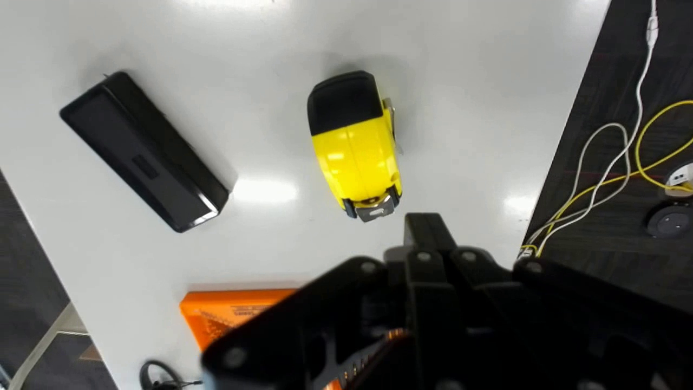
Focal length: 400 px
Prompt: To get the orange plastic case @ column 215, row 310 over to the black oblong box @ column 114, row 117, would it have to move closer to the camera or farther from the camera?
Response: closer

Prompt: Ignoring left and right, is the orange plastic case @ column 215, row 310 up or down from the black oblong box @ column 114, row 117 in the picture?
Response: down

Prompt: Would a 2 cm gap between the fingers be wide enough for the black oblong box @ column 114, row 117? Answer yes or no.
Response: no

